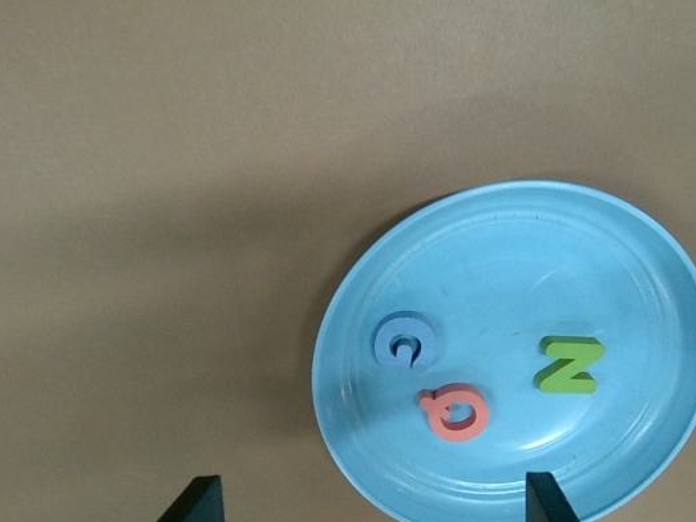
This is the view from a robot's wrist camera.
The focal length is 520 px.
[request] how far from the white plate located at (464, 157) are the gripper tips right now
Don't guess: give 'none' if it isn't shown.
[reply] none
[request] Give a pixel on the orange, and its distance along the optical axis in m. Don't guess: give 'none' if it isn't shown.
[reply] none
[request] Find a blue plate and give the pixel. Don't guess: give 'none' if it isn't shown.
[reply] (644, 268)
